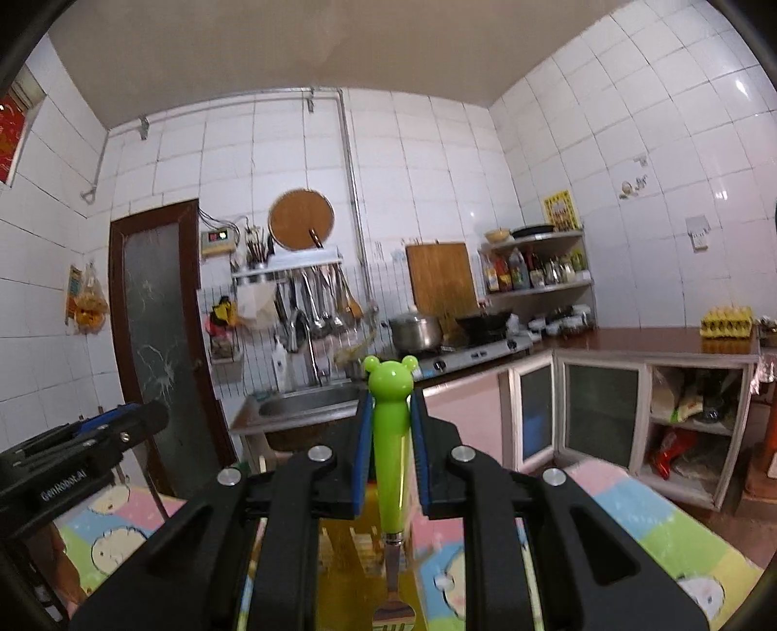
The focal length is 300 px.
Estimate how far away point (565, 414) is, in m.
1.31
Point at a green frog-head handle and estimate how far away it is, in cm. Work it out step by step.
Position in the image: (389, 382)
Opposite edges: (369, 379), (413, 379)
Size in pixels = 413 - 369 = 44 px
Physical size ≈ 1.8 cm
Depth = focal length * physical size / size in pixels = 300 * 1.8 / 44 = 12.3 cm
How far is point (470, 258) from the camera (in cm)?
189.8
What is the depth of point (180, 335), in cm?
132.8
